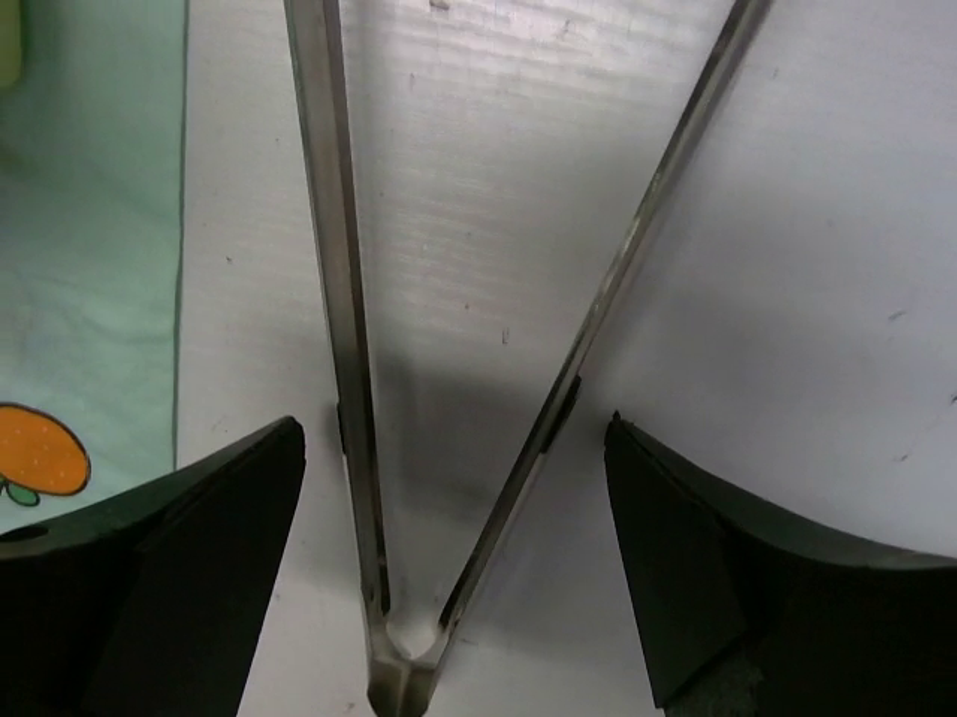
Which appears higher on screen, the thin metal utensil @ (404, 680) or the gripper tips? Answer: The gripper tips.
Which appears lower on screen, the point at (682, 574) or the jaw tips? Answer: The point at (682, 574).
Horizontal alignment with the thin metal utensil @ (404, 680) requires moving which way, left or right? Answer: Left.
